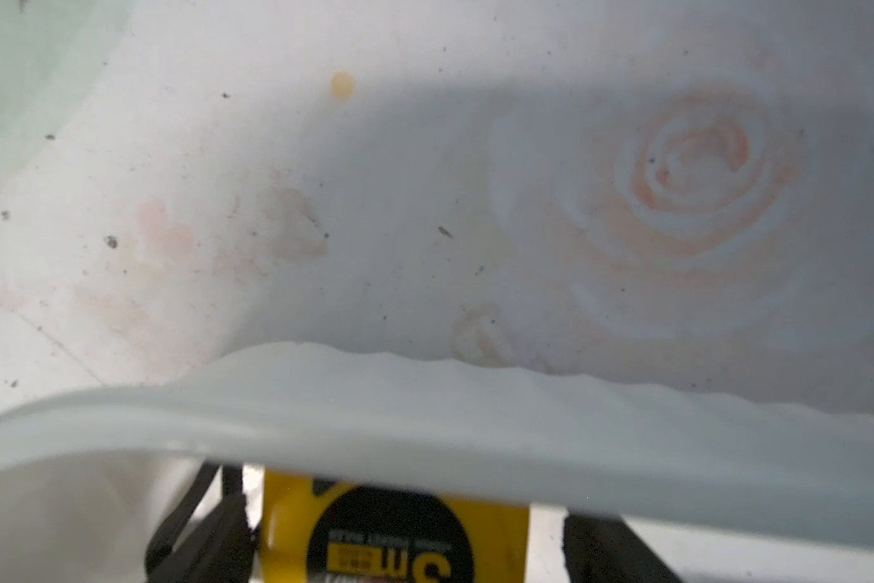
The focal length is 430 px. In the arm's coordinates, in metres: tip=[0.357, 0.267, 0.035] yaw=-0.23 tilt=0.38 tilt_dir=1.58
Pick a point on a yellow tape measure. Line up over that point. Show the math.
Yellow tape measure: at (375, 559)
Where the gripper would land: (395, 505)
Gap right in the image ≈ -0.003 m
Gap up in the image ≈ -0.006 m
Image right, in the arm's axes = (cos(yaw), sin(yaw)) = (cos(-0.23), sin(-0.23)) = (0.974, -0.228)
Image up, in the arm's axes = (-sin(yaw), cos(yaw)) = (0.228, 0.974)
Move = gap right × image right + gap up × image up = -0.003 × (0.974, -0.228) + (-0.006) × (0.228, 0.974) = (-0.004, -0.005) m
Target = tip + move = (0.357, 0.267) + (-0.004, -0.005) = (0.353, 0.262) m
Length of the move = √((-0.004)² + (-0.005)²) = 0.006 m
Already lined up (within 0.02 m)? 0.006 < 0.02, so yes
